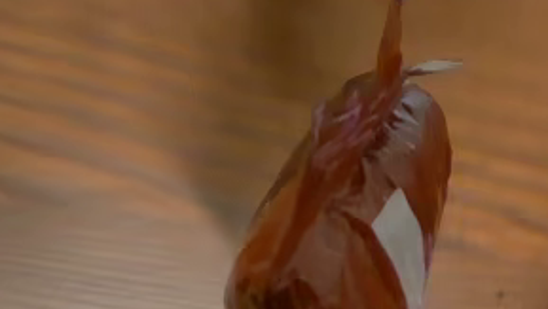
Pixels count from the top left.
i need the depth for the surface at (275, 27)
25.9 centimetres
i need the depth for the surface at (490, 84)
26.5 centimetres
i need the depth for the surface at (234, 118)
26.0 centimetres
